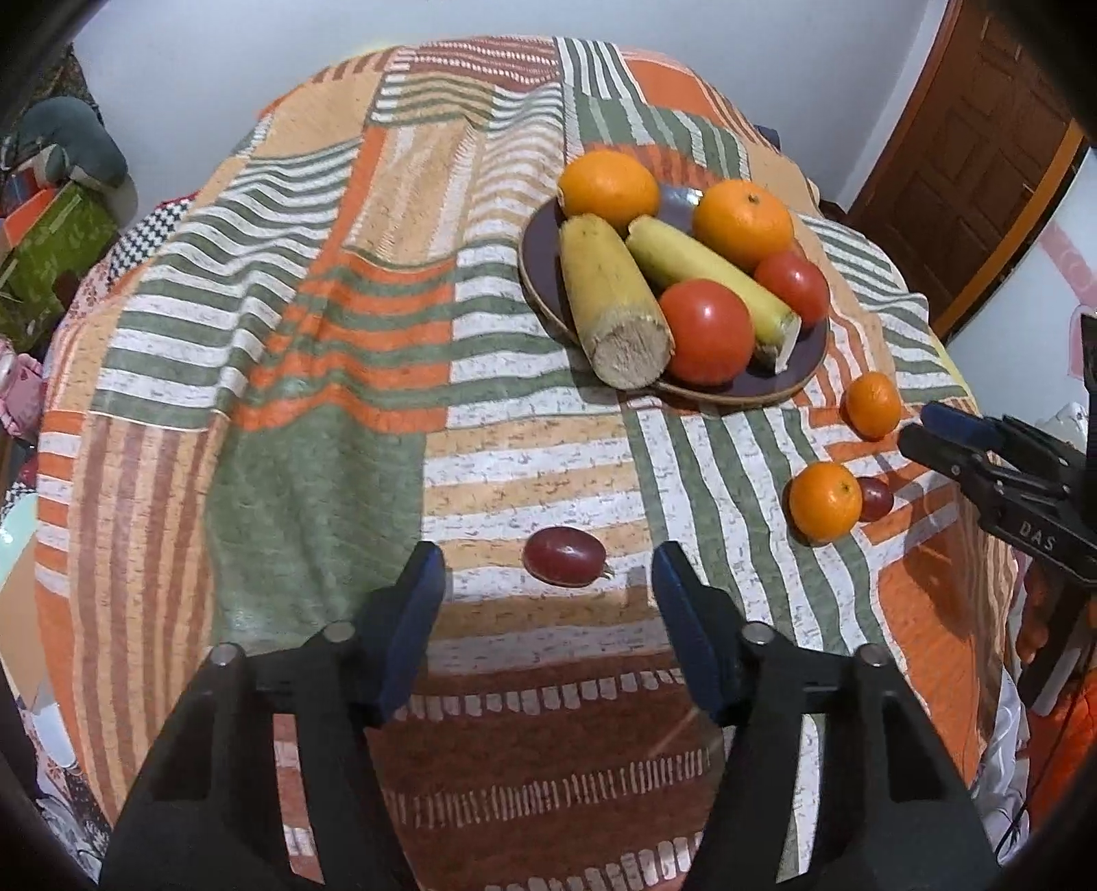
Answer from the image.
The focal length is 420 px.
How much jaw opening does the dark red grape at pixel (566, 557) require in cm?
2.8
From the camera's point of view, which is nearer: the dark plate at pixel (542, 275) or the dark red grape at pixel (566, 557)?
dark red grape
What is the distance between the camera and the loose mandarin at pixel (873, 405) in cm?
18.0
